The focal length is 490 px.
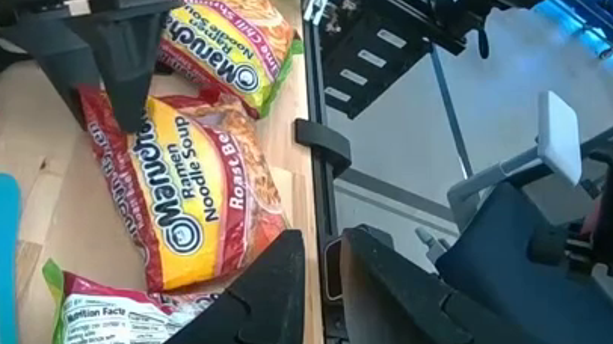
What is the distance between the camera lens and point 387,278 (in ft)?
0.26

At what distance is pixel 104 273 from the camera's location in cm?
27.1

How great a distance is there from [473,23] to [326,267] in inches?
19.43

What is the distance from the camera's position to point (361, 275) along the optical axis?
8.8 centimetres

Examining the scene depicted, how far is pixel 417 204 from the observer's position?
2035mm

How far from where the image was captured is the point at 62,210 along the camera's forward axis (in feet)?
0.90

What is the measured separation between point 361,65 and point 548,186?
31.75 inches

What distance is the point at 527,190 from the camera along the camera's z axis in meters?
1.32

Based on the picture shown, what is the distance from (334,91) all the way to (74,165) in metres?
0.53

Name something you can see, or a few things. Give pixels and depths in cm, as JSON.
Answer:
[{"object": "packet", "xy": [194, 198], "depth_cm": 28.5}]

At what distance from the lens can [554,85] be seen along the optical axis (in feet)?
12.79

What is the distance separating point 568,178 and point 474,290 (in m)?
0.29

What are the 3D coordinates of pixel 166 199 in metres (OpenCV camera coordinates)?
(-0.080, 0.016, 0.276)

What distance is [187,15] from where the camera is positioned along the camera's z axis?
0.36m

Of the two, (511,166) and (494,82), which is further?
(494,82)

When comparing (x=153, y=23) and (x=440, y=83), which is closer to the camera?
(x=153, y=23)

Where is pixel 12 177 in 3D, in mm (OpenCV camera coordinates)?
(-165, 3, 266)

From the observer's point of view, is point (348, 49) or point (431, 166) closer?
point (348, 49)
